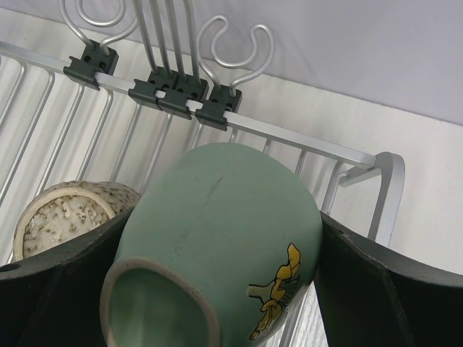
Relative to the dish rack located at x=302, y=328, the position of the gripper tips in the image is higher.
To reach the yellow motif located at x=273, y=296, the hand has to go right.
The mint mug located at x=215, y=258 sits 0.080m from the camera.
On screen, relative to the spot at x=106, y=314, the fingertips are higher.
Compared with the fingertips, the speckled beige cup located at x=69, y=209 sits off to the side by 0.083m to the left.
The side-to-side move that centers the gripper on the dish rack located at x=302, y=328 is 0.058m to the right.
